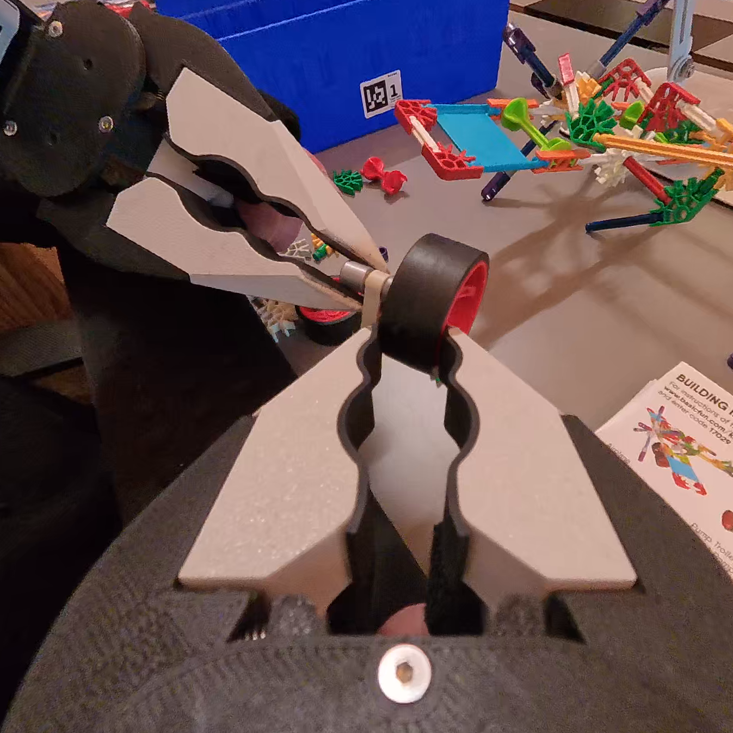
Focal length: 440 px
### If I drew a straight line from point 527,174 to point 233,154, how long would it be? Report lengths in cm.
26.7 centimeters

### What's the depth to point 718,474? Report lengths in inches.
6.4 inches

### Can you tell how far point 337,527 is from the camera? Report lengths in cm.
7.1 centimeters

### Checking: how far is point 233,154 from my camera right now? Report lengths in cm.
16.0 centimeters

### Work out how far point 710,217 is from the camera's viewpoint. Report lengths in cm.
27.7 centimeters

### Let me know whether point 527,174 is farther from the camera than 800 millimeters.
no

